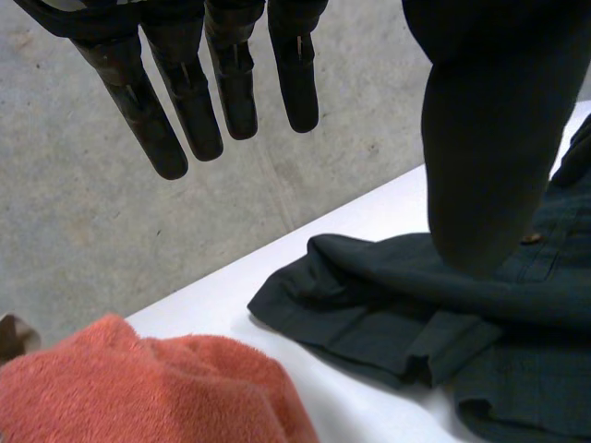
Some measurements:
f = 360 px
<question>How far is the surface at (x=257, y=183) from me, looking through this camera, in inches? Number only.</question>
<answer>24.6</answer>
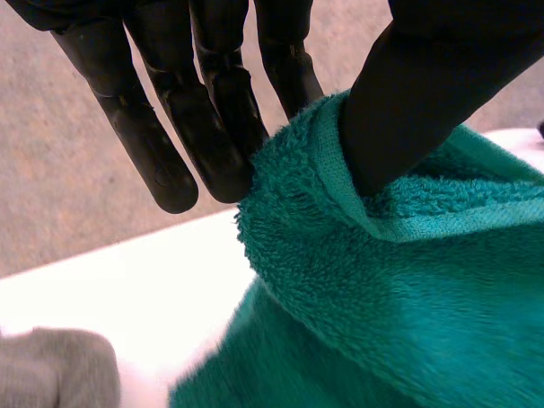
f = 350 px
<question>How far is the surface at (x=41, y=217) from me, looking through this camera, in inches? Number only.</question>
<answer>20.6</answer>
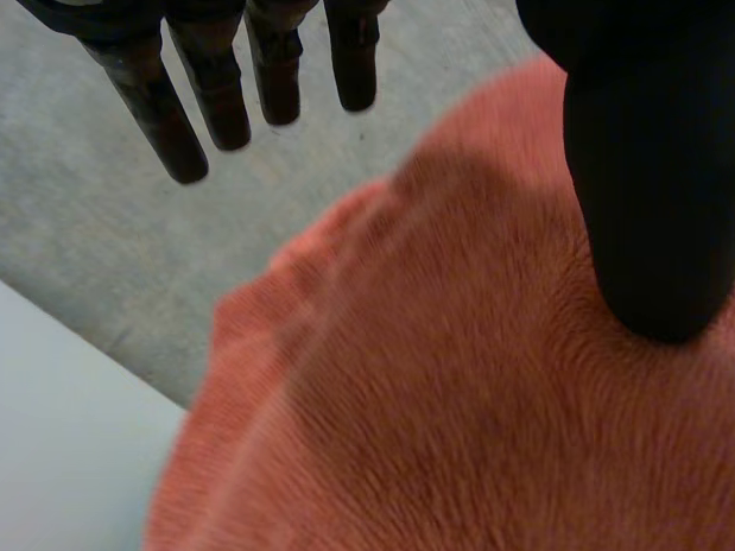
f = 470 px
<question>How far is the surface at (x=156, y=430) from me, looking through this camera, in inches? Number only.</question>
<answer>17.4</answer>
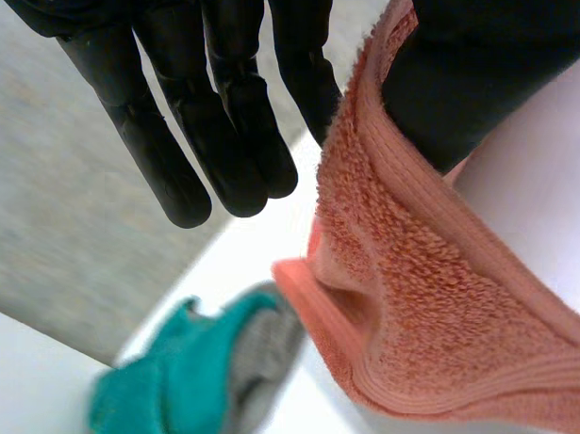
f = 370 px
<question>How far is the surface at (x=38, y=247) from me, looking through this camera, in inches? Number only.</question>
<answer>24.9</answer>
